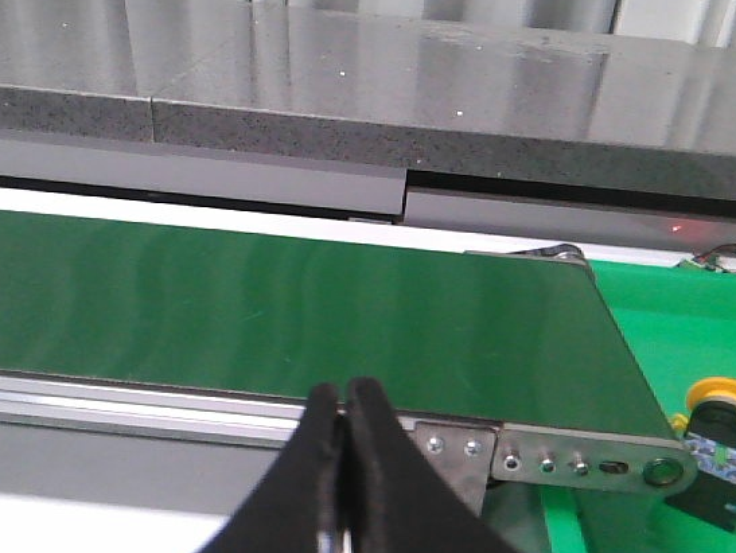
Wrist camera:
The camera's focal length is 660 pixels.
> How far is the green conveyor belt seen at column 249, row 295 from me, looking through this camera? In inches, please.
The distance from the camera to the green conveyor belt seen at column 249, row 295 is 13.7 in.
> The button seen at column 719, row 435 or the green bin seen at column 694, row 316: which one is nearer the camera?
In the comparison between the button seen at column 719, row 435 and the green bin seen at column 694, row 316, the closer to the camera is the button.
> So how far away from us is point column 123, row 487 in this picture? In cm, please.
Point column 123, row 487 sits 32.1 cm from the camera.
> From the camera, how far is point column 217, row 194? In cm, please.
The distance from the camera to point column 217, row 194 is 59.9 cm.
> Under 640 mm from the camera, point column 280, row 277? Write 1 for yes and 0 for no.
1
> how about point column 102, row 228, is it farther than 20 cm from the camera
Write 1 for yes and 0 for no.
1
